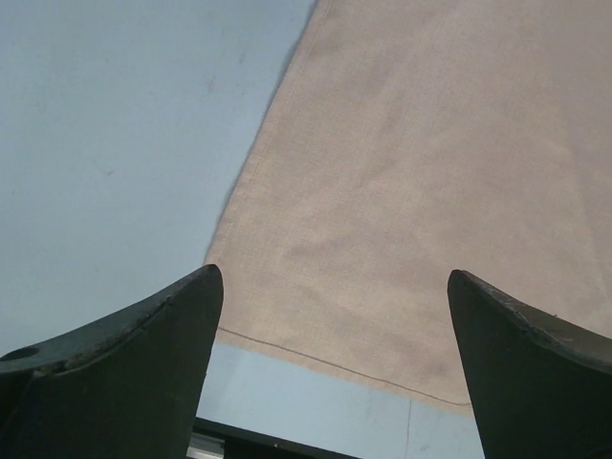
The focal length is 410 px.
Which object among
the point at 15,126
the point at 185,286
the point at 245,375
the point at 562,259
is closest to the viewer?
the point at 185,286

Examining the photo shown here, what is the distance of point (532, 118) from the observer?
336 millimetres

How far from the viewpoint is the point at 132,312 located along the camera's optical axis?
10.5cm

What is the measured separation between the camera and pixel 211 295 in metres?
0.143

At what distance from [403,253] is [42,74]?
0.932ft

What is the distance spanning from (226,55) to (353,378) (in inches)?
10.57

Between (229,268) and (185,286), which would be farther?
(229,268)

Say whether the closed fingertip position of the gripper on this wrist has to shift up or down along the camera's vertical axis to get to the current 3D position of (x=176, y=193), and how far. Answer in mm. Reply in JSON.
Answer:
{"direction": "up", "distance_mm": 44}

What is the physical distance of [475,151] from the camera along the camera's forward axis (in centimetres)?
33.2

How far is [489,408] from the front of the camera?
0.107 metres

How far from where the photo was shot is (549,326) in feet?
0.290

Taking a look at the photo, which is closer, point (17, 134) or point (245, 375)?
point (17, 134)

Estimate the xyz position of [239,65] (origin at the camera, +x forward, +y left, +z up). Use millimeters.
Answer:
(297, 47, 117)

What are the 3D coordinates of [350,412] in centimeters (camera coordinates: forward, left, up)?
(34.3, -3.8, -15.5)

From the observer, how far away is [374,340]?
0.338 metres

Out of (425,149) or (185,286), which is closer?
(185,286)

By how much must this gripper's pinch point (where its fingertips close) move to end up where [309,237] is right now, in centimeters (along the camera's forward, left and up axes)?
(17.0, 0.7, 1.2)

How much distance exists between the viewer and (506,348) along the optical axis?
0.095m

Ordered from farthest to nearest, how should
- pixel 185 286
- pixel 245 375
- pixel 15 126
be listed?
1. pixel 245 375
2. pixel 15 126
3. pixel 185 286

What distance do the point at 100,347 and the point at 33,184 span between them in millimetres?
254

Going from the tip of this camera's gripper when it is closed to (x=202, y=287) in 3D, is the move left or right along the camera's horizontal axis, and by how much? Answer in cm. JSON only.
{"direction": "left", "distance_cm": 4.3}

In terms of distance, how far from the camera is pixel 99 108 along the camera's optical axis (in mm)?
287

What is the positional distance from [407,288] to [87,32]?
296 millimetres

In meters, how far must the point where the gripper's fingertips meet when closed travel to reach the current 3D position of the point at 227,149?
0.184

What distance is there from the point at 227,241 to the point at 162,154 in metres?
0.076

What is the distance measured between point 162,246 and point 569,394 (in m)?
0.279

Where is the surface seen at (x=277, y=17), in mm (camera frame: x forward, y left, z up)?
(297, 20, 152)
